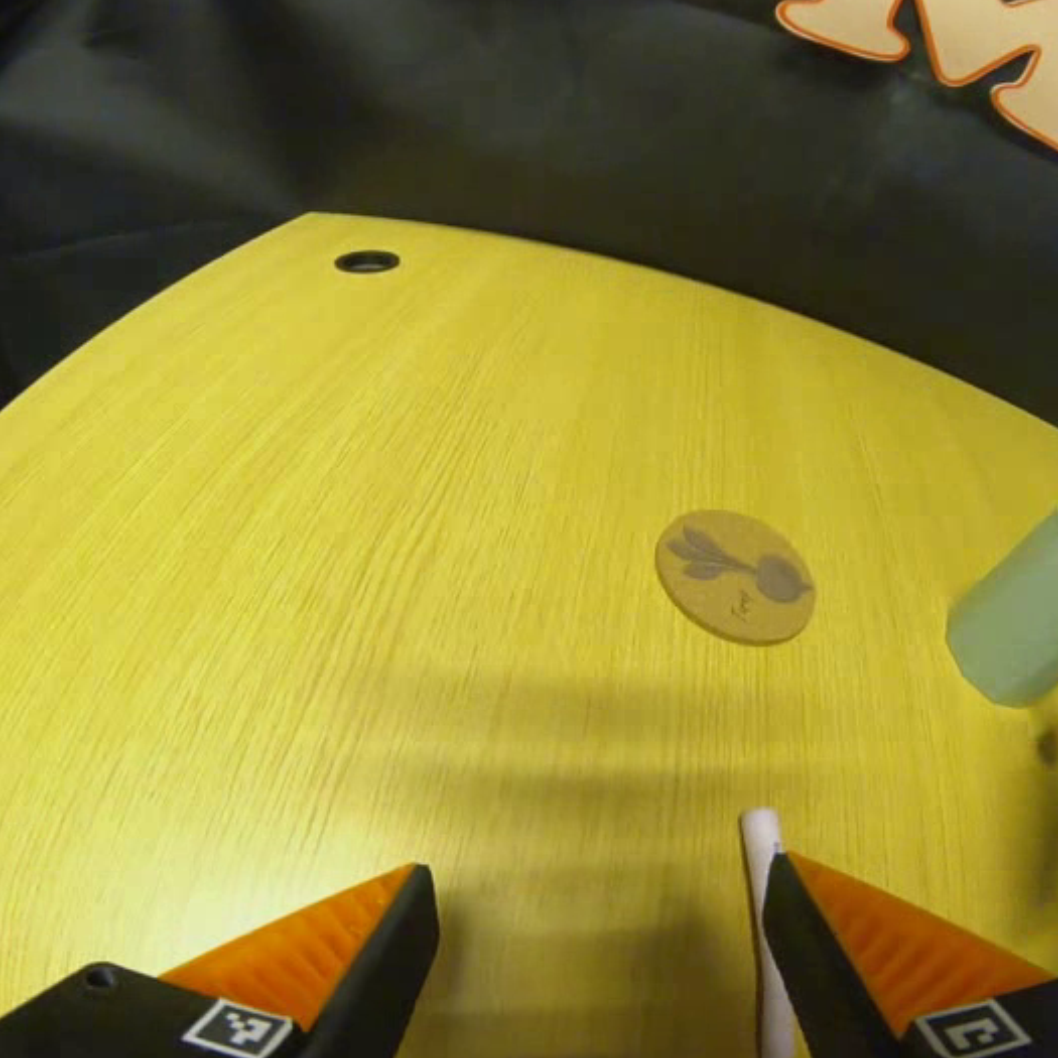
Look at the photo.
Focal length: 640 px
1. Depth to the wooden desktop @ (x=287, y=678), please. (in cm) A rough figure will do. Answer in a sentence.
Along the camera's viewing axis, the wooden desktop is 19 centimeters out.
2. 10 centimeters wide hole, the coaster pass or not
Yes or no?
yes
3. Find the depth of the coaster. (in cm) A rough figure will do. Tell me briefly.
The coaster lies at roughly 27 centimeters from the camera.
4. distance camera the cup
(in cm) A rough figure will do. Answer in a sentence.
The distance from the camera to the cup is 24 centimeters.
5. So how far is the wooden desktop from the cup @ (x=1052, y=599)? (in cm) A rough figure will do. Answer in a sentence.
The 3D distance between the wooden desktop and the cup comes to 31 centimeters.
